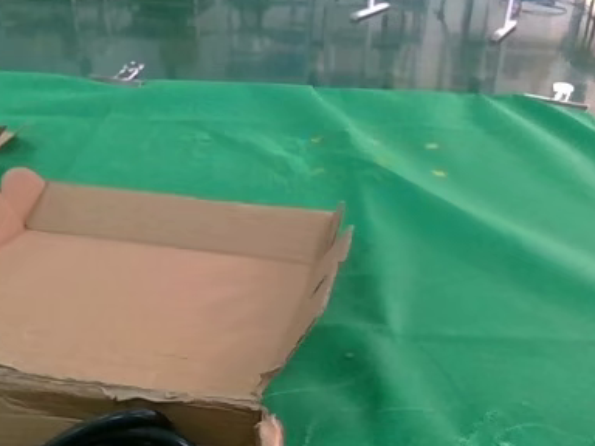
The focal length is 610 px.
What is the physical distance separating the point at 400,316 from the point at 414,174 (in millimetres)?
193

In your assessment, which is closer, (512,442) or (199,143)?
(512,442)

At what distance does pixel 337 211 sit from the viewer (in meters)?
0.444

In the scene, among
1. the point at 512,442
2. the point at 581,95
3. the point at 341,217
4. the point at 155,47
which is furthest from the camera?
the point at 155,47

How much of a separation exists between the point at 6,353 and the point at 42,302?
2.24 inches

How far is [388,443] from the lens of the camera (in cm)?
29.9

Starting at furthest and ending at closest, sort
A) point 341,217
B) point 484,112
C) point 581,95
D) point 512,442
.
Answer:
point 581,95 > point 484,112 > point 341,217 > point 512,442

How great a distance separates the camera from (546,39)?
3145 mm

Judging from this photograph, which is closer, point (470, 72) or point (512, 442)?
point (512, 442)

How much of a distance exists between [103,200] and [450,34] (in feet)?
10.069

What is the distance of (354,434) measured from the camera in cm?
30.3

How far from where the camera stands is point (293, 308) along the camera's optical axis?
36.4 cm

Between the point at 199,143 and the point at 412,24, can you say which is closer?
the point at 199,143

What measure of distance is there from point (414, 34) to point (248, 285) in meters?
3.092

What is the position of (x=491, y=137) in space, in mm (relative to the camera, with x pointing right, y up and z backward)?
(193, 85, -610)

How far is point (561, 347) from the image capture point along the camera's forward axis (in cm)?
35.8

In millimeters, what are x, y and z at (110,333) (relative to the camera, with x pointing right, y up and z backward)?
(-103, -61, -330)

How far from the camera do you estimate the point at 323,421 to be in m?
0.310

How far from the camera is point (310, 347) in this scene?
1.173 feet

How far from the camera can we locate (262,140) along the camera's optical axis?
23.51 inches

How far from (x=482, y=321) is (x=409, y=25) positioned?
322.9 cm

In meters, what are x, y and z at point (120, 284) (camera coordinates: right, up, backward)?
(-0.113, -0.039, -0.383)

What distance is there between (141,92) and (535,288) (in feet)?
1.609
